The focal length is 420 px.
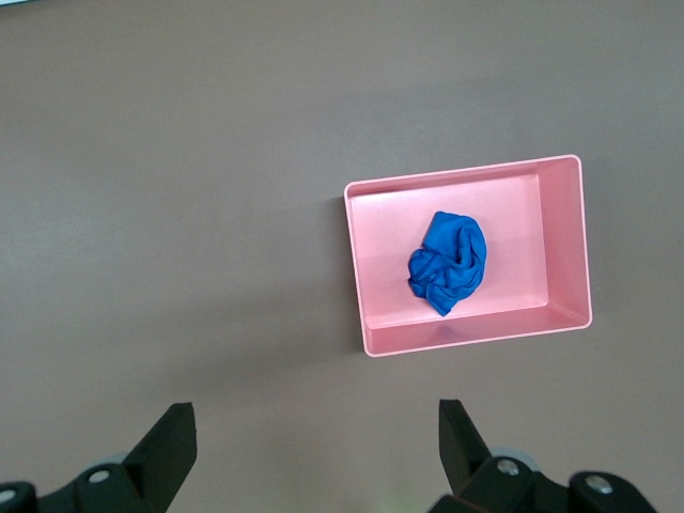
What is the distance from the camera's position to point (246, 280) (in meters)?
0.661

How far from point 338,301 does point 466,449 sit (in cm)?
55.3

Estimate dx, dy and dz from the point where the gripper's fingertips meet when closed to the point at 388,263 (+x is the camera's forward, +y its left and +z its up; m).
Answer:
(0.496, -0.081, 0.051)

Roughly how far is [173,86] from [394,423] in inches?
25.39

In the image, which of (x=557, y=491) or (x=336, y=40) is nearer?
(x=557, y=491)

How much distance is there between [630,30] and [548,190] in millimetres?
279

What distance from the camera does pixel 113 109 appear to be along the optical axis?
2.073 ft

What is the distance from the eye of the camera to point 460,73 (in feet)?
2.080

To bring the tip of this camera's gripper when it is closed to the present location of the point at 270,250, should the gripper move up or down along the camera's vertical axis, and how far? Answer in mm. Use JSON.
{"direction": "up", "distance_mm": 72}

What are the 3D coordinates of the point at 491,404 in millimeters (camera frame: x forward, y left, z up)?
(688, -245, -245)

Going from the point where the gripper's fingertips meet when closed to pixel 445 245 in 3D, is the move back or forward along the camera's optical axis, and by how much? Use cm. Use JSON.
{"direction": "forward", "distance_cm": 46.5}

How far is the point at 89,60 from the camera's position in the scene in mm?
624

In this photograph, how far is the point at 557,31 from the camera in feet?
2.067

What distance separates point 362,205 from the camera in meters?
0.650

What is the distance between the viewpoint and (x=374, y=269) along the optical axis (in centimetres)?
66.0

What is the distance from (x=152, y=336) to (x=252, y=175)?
30.7 centimetres

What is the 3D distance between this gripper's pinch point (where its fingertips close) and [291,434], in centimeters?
58.0

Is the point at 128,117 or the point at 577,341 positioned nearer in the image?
the point at 128,117

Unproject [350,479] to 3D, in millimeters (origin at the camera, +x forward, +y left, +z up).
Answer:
(698, -9, -376)

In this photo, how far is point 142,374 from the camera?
26.54 inches

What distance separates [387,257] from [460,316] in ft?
0.505

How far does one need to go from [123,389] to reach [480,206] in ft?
2.137

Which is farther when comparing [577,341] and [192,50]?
[577,341]

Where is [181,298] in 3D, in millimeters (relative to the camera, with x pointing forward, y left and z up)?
(662, 262, -65)

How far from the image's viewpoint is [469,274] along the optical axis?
609mm

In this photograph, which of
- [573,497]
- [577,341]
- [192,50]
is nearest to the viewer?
[573,497]

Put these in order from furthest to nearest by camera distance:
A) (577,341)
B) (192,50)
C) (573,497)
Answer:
(577,341) → (192,50) → (573,497)
